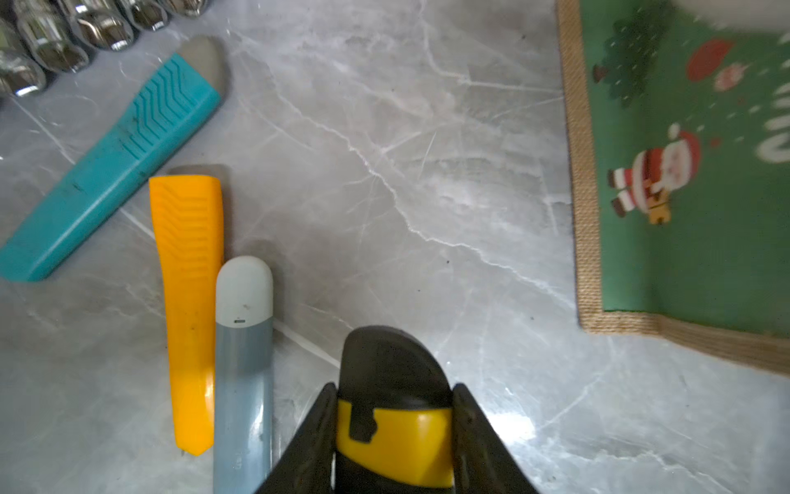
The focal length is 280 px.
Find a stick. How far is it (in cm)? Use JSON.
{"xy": [244, 342], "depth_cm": 14.3}
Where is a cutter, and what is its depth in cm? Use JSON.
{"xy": [115, 167], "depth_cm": 14.7}
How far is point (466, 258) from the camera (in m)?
0.178
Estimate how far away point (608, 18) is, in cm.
18.7
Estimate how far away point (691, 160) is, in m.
0.136
